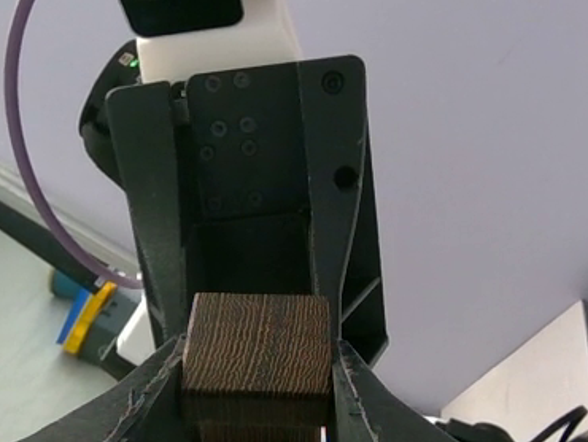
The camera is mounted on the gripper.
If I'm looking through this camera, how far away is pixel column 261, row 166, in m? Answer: 0.214 m
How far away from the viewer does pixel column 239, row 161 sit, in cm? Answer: 21.4 cm
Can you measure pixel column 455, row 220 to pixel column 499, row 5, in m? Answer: 0.240 m
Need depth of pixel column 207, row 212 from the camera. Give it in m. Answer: 0.216 m
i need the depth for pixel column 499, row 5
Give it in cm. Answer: 60.8 cm
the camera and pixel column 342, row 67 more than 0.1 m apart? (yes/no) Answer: Yes
